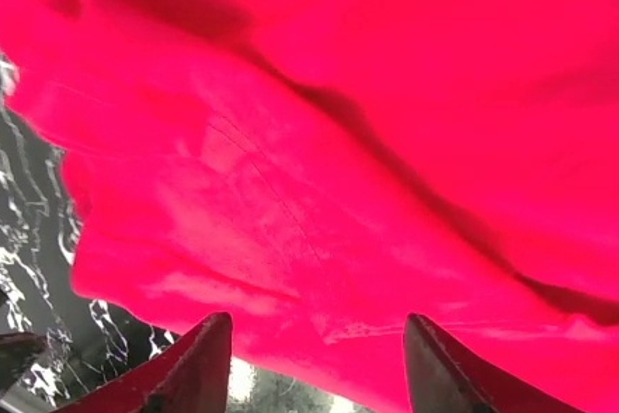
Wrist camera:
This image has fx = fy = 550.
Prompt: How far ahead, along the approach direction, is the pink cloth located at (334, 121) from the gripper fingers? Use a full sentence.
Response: In the pointing direction, the distance still to close between the jaws and the pink cloth located at (334, 121) is 3.0 inches.

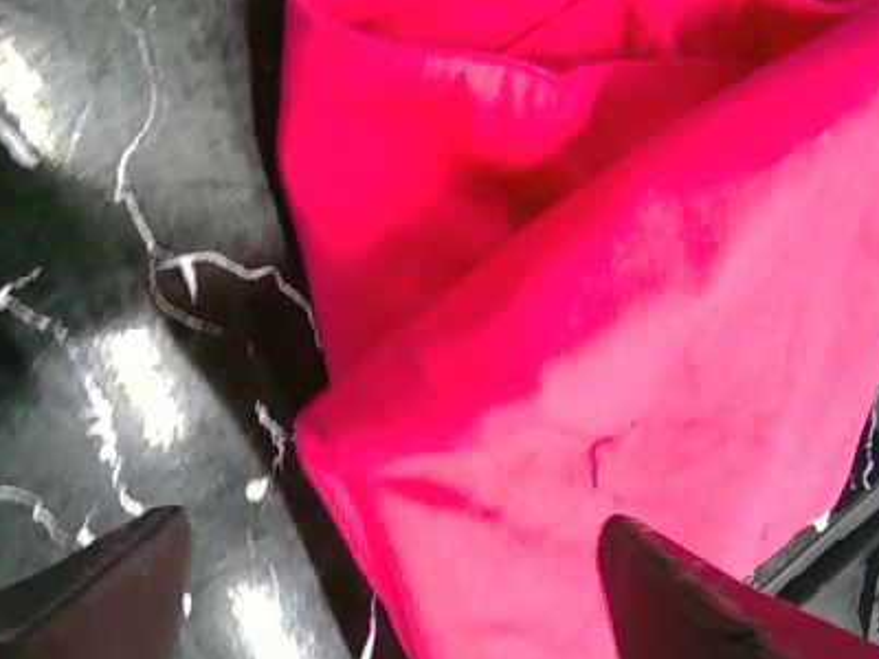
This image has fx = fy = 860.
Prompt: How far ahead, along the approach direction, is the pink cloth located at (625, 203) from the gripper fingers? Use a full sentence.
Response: In the pointing direction, the distance still to close between the jaws and the pink cloth located at (625, 203) is 2.9 inches.

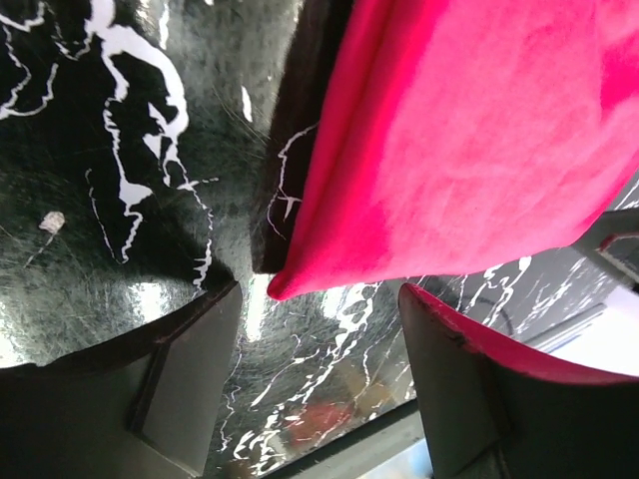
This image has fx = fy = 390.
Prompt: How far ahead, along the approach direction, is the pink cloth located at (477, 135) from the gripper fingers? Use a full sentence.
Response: In the pointing direction, the distance still to close between the jaws and the pink cloth located at (477, 135) is 1.4 inches.

